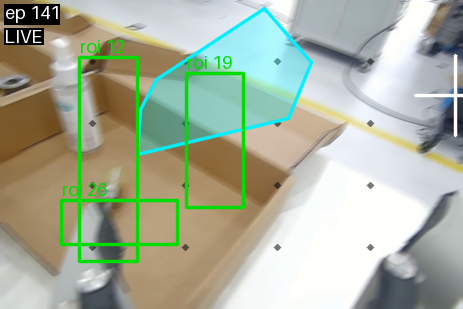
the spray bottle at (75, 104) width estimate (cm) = 4.2
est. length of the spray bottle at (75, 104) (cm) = 14.1
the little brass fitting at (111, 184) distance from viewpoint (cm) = 32.5
